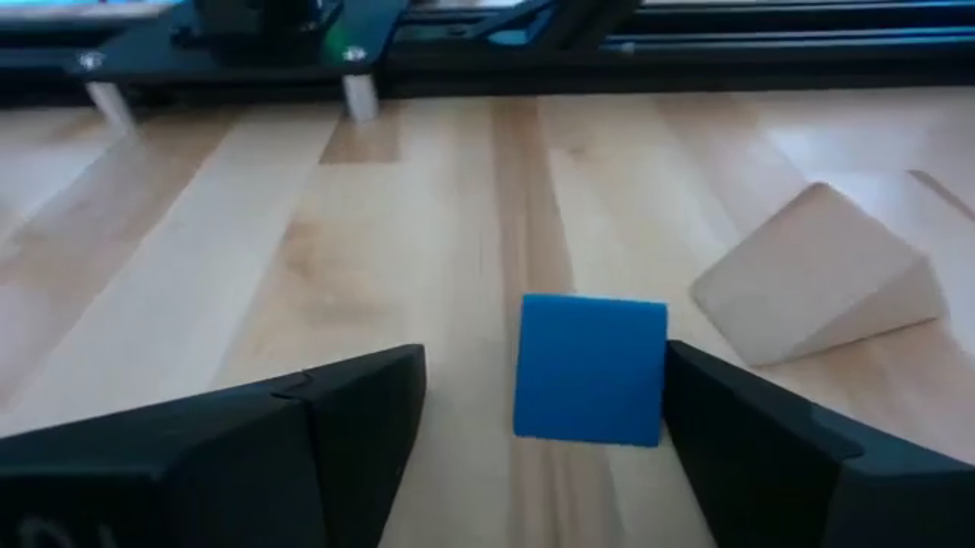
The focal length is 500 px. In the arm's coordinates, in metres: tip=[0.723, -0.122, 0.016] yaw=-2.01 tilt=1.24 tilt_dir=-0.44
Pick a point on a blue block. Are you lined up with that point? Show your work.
Blue block: pixel (594, 340)
Where the gripper would land, going straight down: (537, 365)
Offset right in the picture ≈ 0.012 m
Offset up in the picture ≈ 0.002 m
Picture right, in the arm's axes = (cos(yaw), sin(yaw)) = (cos(-2.01), sin(-2.01)) = (-0.425, -0.905)
Picture up, in the arm's axes = (-sin(yaw), cos(yaw)) = (0.905, -0.425)
Move = offset right * picture right + offset up * picture up = 0.012 * (-0.425, -0.905) + 0.002 * (0.905, -0.425) = (-0.003, -0.012) m
New position = tip + move = (0.723, -0.122) + (-0.003, -0.012) = (0.720, -0.134) m
Length of the move = sqrt((-0.003)^2 + (-0.012)^2) = 0.012 m
Lined up (within 0.02 m)? 0.012 < 0.02, so yes
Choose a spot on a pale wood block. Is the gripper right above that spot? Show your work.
Pale wood block: pixel (824, 282)
Where the gripper would land, going straight down: (537, 365)
Offset right in the picture ≈ 0.067 m
Offset up in the picture ≈ 0.014 m
Picture right, in the arm's axes = (cos(yaw), sin(yaw)) = (cos(-2.01), sin(-2.01)) = (-0.425, -0.905)
Picture up, in the arm's axes = (-sin(yaw), cos(yaw)) = (0.905, -0.425)
Move = offset right * picture right + offset up * picture up = 0.067 * (-0.425, -0.905) + 0.014 * (0.905, -0.425) = (-0.016, -0.067) m
New position = tip + move = (0.723, -0.122) + (-0.016, -0.067) = (0.707, -0.189) m
Length of the move = sqrt((-0.016)^2 + (-0.067)^2) = 0.069 m
Lined up (within 0.02 m)? 0.069 >= 0.02, so no
